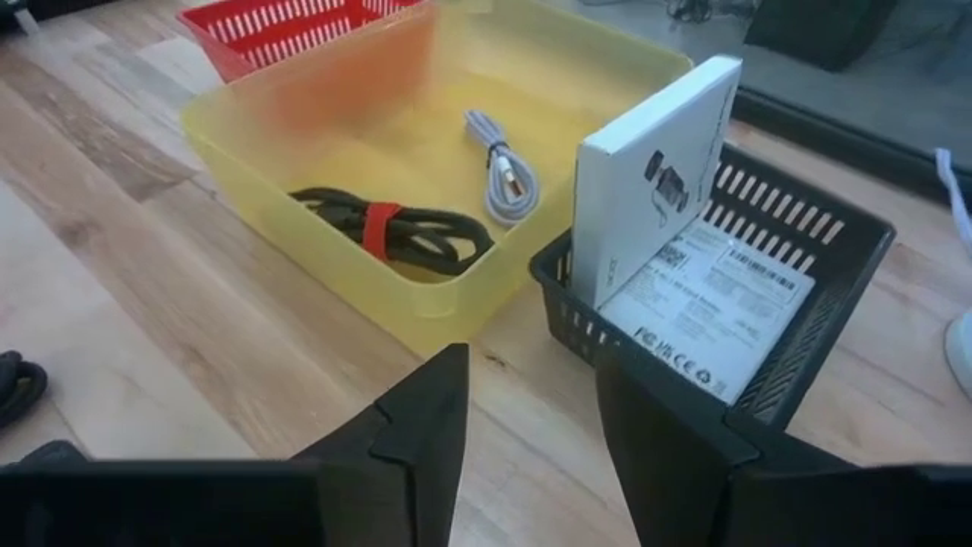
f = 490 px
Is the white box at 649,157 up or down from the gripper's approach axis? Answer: Up.
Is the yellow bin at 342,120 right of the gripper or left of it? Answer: Left.
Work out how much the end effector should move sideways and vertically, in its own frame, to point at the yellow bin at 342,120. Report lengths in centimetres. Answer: Left: 11.3cm, up: 3.7cm.
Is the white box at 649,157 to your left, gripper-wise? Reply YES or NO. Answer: NO.
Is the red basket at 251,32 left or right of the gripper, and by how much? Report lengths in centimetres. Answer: Left: 19.4cm.
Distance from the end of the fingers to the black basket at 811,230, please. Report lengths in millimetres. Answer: Around 230mm.
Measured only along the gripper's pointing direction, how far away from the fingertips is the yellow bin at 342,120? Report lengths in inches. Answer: Around 10.4in.
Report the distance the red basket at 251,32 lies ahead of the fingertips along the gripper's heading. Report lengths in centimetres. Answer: Around 32.2cm.
